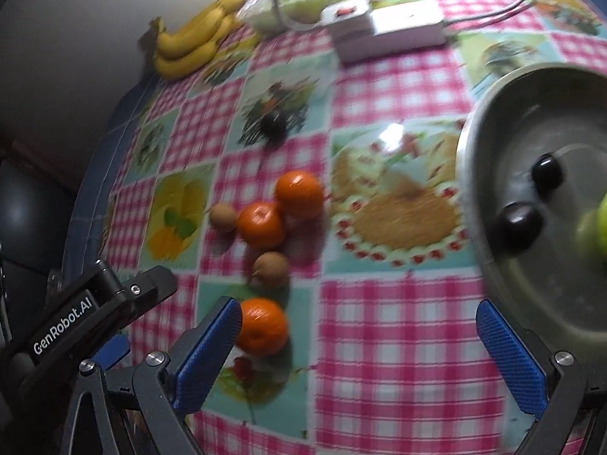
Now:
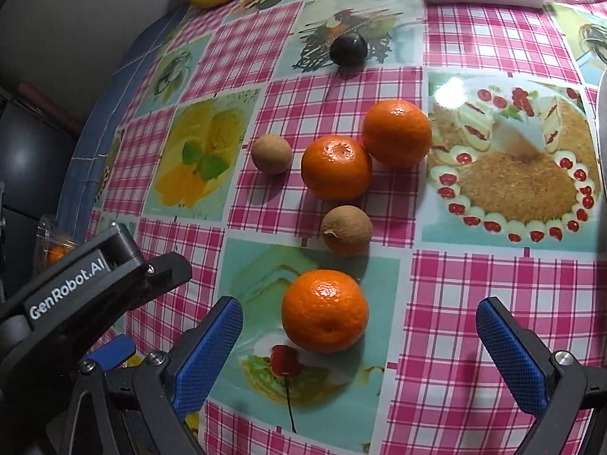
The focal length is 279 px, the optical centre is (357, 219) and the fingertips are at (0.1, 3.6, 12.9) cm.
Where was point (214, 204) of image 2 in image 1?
[190, 257]
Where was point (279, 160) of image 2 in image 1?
[227, 222]
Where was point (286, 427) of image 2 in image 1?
[249, 420]
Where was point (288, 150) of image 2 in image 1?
[233, 214]
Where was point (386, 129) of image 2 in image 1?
[288, 195]
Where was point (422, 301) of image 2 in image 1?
[328, 318]
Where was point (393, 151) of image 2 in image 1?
[296, 210]
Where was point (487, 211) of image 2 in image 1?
[375, 244]
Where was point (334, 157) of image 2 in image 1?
[254, 220]
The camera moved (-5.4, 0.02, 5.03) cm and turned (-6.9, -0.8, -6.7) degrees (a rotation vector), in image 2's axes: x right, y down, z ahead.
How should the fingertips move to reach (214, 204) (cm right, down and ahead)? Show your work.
Same point in image 1: (190, 257)
Lens distortion: too large to triangulate
Depth by eye ≈ 17.9 cm
Right of the camera ≈ -10.1 cm
Down from the camera ≈ -1.1 cm
From the fingertips = (right, down, depth) − fingertips = (-10.1, -1.1, 17.9) − (0.1, 3.6, 12.9) = (-10.2, -4.7, 5.0) cm
Between the fingers? no
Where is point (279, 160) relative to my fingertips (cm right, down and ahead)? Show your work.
Same point in image 1: (227, 222)
Lens distortion: too large to triangulate
Depth by eye ≈ 15.4 cm
Right of the camera ≈ -4.5 cm
Down from the camera ≈ -3.4 cm
From the fingertips = (right, down, depth) − fingertips = (-4.5, -3.4, 15.4) − (0.1, 3.6, 12.9) = (-4.6, -7.0, 2.5) cm
Between the fingers? no
